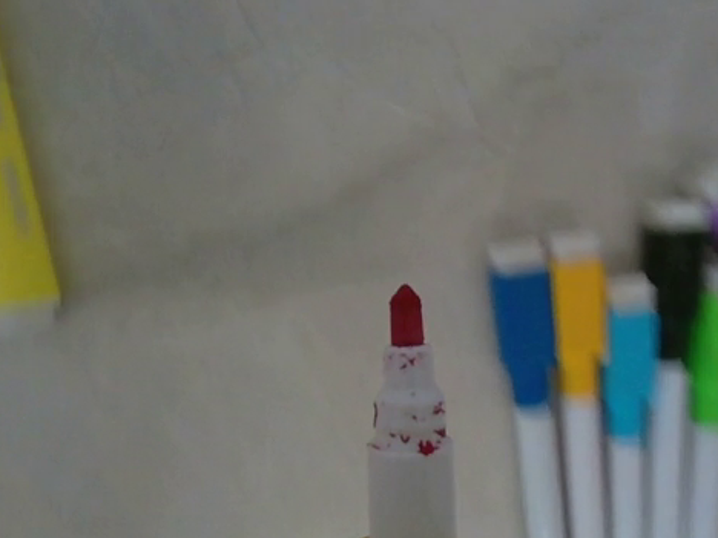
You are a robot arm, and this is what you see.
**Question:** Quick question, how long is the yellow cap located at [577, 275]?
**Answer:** I'd guess 4.0 cm.

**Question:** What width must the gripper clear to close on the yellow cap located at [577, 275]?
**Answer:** Best guess: 1.3 cm.

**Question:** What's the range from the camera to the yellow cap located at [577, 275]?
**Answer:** Close to 14.1 cm.

